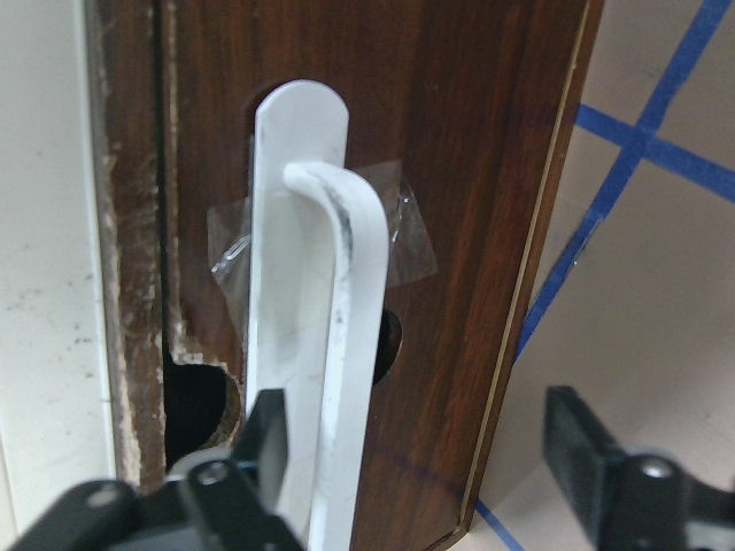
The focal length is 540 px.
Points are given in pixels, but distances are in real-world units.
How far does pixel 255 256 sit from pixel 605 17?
0.619 ft

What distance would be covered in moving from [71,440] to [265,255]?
76 millimetres

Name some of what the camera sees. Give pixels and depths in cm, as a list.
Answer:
- handle [333, 333]: 14.0 cm

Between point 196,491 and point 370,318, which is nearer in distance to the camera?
point 196,491

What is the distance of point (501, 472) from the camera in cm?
32.1

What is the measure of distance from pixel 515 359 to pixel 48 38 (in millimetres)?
255

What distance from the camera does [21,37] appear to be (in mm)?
110

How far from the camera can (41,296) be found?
132 millimetres

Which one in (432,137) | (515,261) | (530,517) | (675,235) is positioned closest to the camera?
(432,137)

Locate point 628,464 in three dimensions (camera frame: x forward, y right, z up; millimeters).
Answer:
(105, 49, -37)

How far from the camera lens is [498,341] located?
28.2cm

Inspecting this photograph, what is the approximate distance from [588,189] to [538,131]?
0.040 metres

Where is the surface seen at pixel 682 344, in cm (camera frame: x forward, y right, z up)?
(23.2, 13.2, -3.1)

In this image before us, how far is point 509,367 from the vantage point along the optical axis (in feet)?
0.978

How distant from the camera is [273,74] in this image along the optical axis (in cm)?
14.0

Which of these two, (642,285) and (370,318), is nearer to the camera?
(370,318)

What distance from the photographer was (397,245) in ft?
0.580

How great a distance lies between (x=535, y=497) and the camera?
306 millimetres
